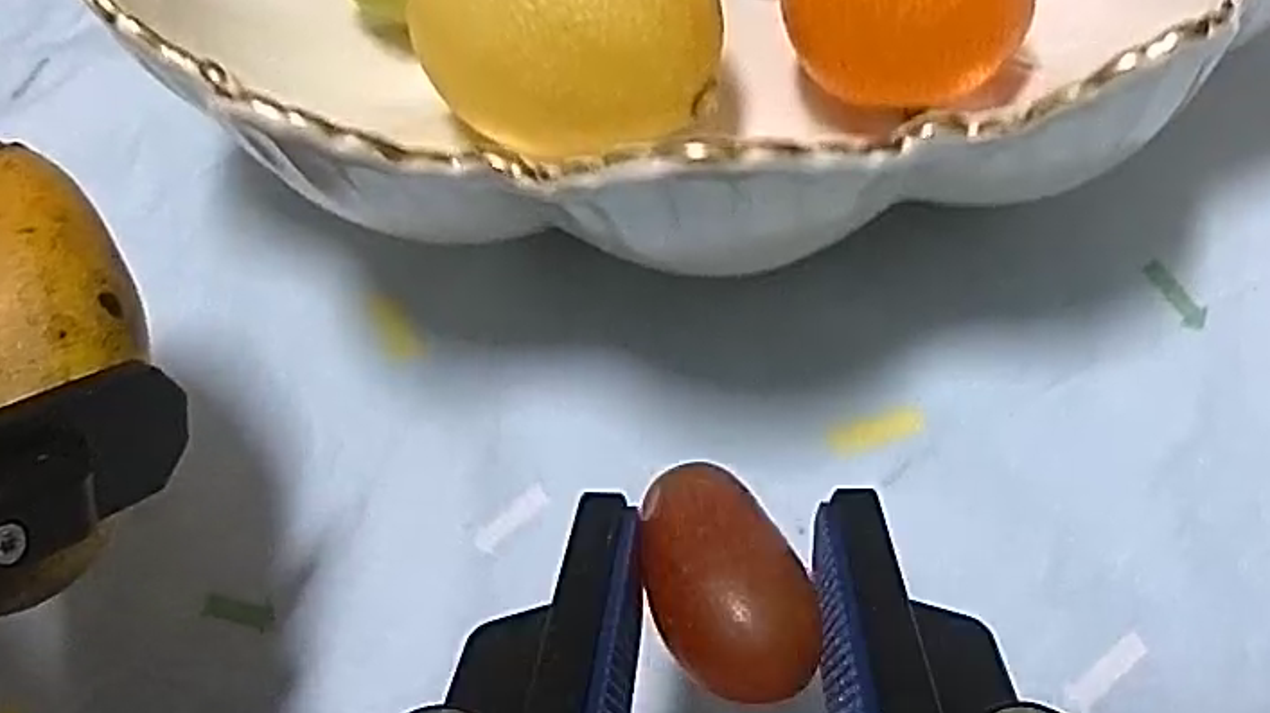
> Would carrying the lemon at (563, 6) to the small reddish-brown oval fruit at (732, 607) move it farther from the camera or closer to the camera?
closer
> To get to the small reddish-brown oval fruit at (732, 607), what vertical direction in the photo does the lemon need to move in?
down
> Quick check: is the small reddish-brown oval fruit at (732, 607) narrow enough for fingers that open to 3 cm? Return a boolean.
true
